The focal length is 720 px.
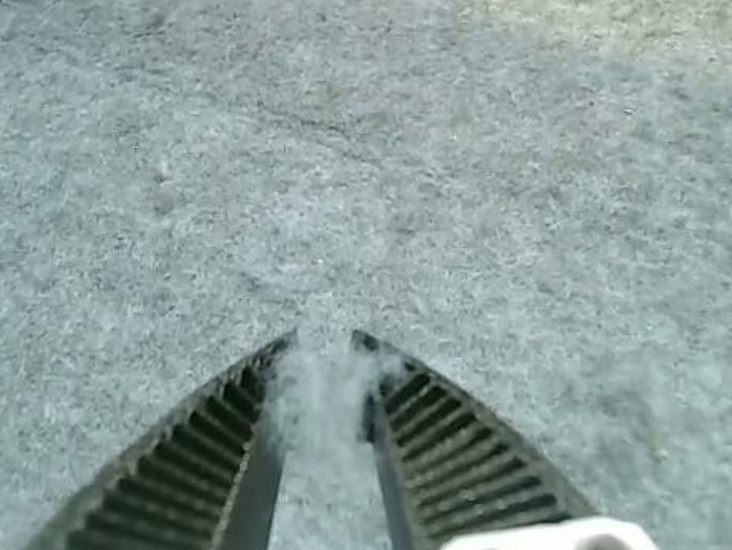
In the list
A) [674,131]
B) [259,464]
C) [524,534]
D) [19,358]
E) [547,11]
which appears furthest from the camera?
[547,11]

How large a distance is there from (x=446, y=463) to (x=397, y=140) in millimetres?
153

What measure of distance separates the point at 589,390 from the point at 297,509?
0.082 metres

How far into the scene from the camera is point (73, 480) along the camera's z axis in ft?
0.632

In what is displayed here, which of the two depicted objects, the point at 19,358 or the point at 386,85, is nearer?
the point at 19,358

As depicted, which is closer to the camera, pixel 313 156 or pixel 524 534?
pixel 524 534

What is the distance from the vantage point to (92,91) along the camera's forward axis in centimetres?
25.8

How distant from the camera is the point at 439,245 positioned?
0.714ft

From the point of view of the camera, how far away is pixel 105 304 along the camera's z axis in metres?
0.217

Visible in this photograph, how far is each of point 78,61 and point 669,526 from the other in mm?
246

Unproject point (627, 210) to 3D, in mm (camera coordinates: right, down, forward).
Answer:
(79, -19, 219)

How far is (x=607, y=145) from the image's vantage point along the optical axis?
0.756 feet

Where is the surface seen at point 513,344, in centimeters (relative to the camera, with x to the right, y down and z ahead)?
(4.1, 1.9, 20.2)

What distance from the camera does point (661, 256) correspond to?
0.211 m

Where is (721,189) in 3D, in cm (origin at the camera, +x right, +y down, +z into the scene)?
(10.7, -2.6, 22.0)

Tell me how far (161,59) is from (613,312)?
0.182 m

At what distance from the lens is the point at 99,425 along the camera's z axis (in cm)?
19.9

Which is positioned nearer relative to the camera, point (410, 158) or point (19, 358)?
point (19, 358)

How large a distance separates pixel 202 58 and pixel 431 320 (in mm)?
135

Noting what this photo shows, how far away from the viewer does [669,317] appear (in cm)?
20.2

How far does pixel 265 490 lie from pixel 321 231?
120 millimetres

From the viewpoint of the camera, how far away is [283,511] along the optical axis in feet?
0.608

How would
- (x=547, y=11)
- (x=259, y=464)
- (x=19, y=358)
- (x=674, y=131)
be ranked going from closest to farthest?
(x=259, y=464) → (x=19, y=358) → (x=674, y=131) → (x=547, y=11)
